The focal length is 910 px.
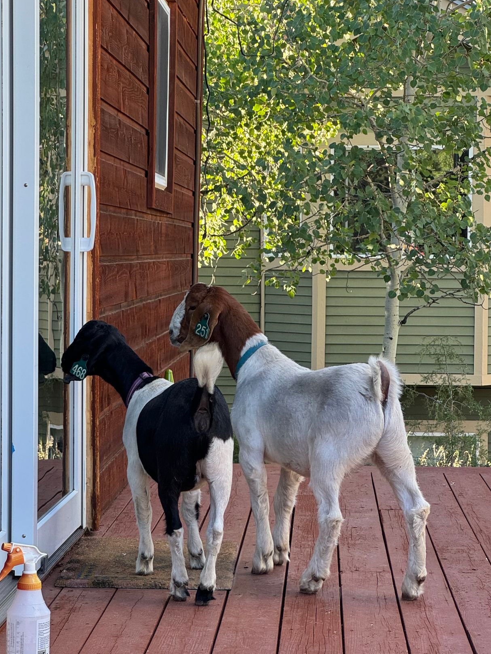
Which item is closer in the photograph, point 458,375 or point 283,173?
point 283,173

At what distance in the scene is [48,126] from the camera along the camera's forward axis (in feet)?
11.4

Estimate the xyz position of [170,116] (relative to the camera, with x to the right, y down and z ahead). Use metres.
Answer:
(-0.52, -1.44, 6.25)

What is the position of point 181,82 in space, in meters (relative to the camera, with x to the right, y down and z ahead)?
(-0.48, -1.84, 6.87)

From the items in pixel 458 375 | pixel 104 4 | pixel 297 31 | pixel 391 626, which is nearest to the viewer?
pixel 391 626

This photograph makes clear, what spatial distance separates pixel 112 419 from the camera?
4.63m

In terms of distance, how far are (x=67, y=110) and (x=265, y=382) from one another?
4.52 ft

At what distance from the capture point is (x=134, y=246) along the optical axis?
198 inches

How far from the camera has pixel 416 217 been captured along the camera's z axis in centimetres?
847

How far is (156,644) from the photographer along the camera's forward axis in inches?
115

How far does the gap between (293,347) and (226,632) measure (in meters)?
8.78

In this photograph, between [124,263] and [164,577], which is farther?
[124,263]

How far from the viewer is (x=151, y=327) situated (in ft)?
18.8

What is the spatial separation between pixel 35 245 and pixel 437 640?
194 cm

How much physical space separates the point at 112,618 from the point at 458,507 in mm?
2369

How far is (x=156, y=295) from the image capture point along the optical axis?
591 centimetres

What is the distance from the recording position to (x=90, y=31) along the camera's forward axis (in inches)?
153

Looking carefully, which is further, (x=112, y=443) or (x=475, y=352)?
(x=475, y=352)

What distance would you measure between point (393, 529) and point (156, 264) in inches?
94.5

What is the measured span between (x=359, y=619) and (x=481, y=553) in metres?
1.07

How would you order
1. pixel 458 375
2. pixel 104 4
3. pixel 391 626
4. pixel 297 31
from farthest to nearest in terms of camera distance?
pixel 458 375
pixel 297 31
pixel 104 4
pixel 391 626

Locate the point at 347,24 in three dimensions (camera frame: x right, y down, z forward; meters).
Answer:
(0.94, -2.81, 8.49)

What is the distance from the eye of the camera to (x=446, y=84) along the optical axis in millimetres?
8802
